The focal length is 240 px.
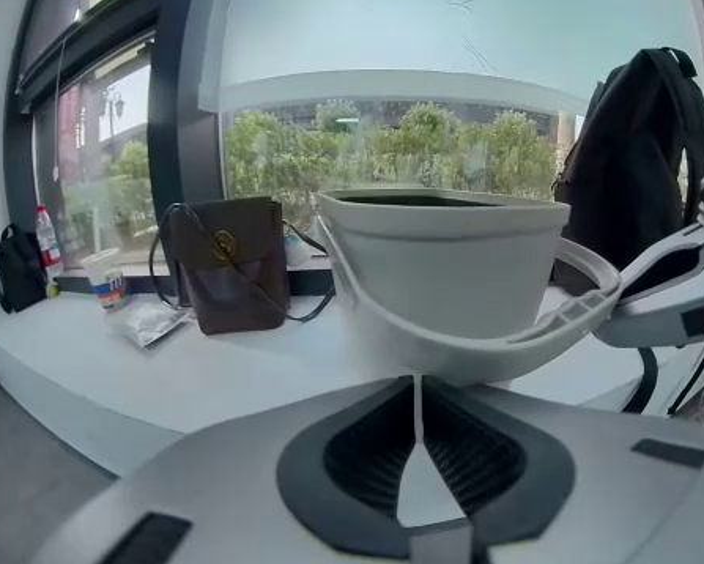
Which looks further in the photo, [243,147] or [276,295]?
[243,147]

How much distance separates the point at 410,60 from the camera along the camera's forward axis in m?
0.317

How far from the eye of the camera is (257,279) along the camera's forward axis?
34.6 centimetres

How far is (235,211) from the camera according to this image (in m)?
0.326

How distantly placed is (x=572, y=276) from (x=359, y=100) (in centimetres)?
51.4

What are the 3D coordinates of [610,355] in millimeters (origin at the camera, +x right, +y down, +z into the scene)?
(335, 112, 197)

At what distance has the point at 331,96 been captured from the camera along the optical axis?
36.5 cm

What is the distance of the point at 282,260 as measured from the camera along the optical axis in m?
0.363

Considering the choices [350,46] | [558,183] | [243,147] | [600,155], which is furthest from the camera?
[243,147]

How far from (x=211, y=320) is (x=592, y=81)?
2.952ft

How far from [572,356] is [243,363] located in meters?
0.430

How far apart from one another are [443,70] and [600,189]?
35.0cm

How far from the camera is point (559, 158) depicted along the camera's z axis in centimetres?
36.0

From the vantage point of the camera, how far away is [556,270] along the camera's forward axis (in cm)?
35.5

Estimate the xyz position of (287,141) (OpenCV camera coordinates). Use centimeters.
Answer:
(-13.6, -26.8, 42.6)

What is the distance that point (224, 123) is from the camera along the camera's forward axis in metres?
0.409
